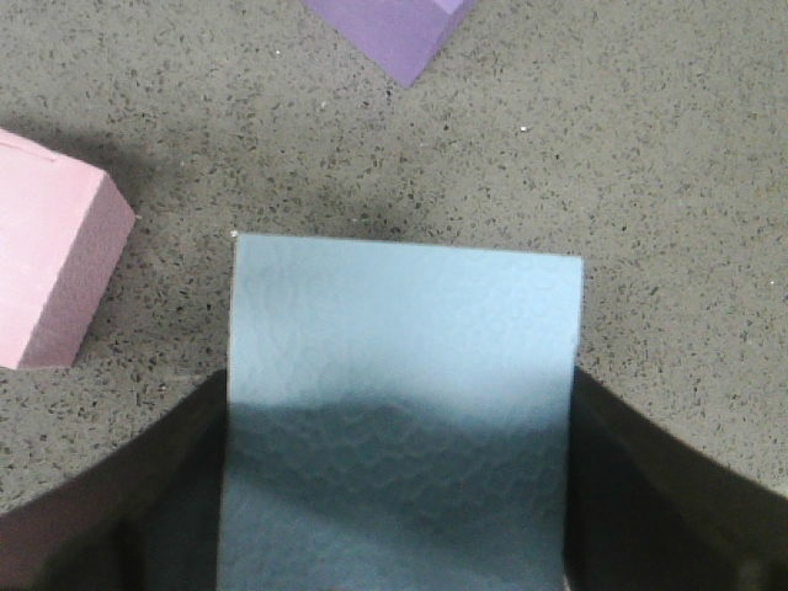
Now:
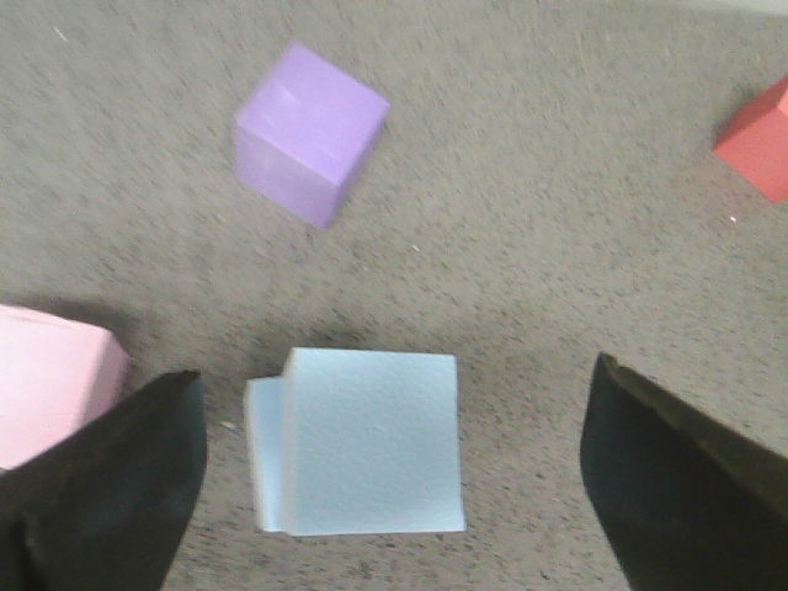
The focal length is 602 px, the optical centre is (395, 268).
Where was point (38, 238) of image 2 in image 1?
[35, 43]
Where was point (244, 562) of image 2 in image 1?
hidden
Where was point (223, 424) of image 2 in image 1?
hidden
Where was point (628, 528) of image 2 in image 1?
on the gripper
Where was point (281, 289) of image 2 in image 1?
[345, 159]
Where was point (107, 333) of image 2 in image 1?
[108, 178]
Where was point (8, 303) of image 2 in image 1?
out of view
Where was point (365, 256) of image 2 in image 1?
[456, 130]
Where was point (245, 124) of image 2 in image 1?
out of view
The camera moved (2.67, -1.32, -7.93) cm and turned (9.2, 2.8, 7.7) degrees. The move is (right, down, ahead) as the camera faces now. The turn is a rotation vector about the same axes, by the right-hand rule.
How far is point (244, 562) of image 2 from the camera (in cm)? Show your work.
In image 1: hidden, so can't triangulate
Depth by eye ≈ 28.9 cm
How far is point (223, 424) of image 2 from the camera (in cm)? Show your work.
In image 1: hidden, so can't triangulate
Depth by eye ≈ 30.6 cm
